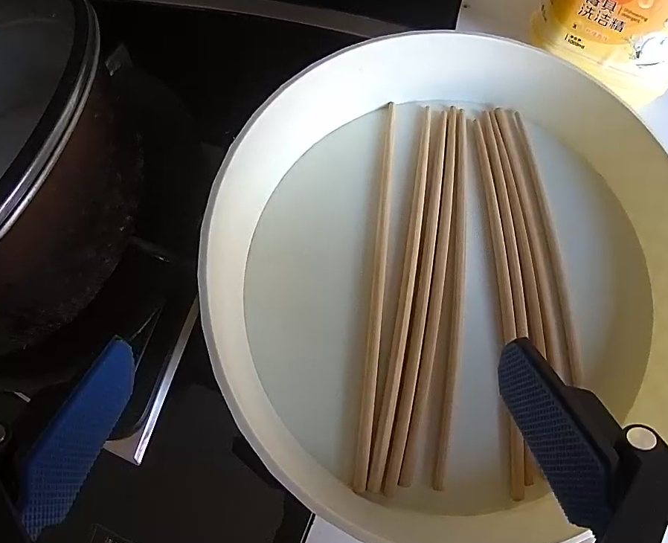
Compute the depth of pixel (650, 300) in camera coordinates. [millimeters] 252 millimeters
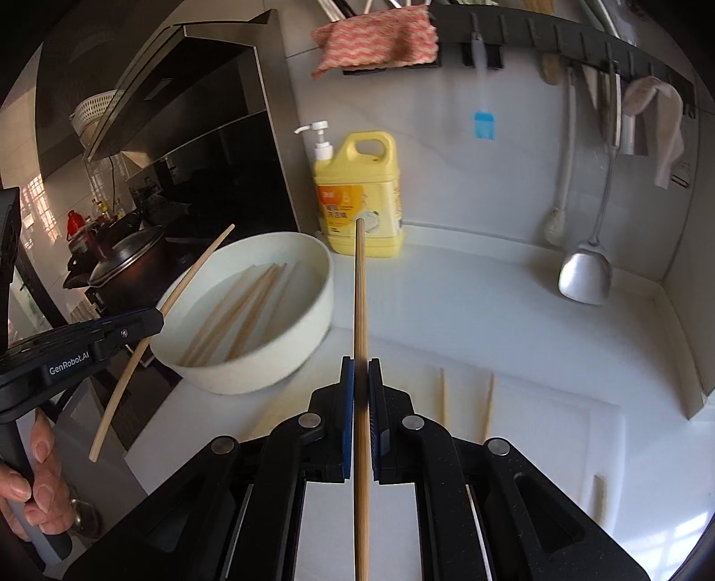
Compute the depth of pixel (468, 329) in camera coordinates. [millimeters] 333 millimeters
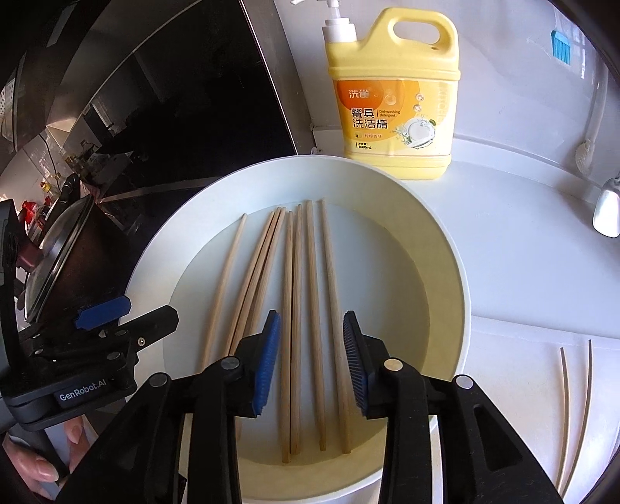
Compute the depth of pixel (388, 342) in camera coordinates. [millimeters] 169 millimeters
